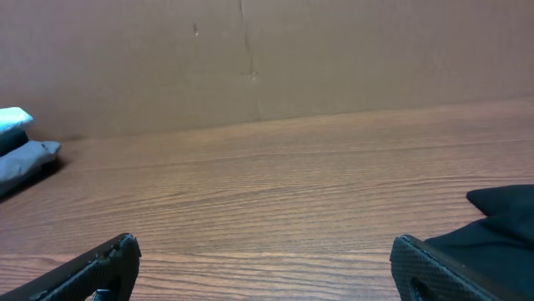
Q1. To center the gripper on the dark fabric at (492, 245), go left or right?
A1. right

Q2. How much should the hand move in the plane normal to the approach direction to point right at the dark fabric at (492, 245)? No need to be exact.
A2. 23 cm right and 13 cm down

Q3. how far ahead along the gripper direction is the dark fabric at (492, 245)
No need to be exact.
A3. 14 cm

